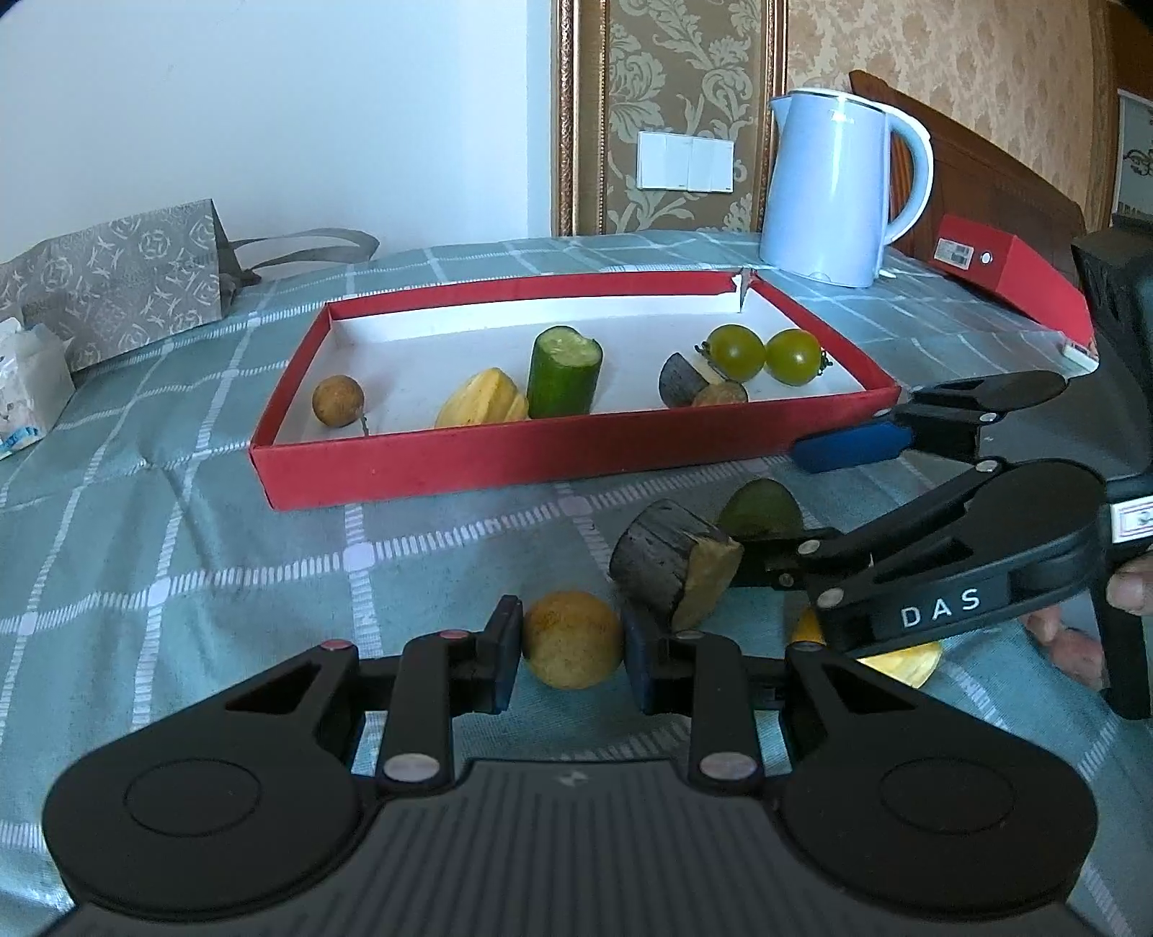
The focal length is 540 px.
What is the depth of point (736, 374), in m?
0.297
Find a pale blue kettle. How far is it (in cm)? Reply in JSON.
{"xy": [830, 229], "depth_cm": 51.1}
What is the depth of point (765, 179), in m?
0.760
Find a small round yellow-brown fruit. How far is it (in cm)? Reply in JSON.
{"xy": [574, 638], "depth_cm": 13.3}
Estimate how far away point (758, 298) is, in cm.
37.6
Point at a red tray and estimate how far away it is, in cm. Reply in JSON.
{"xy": [410, 346], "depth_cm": 34.1}
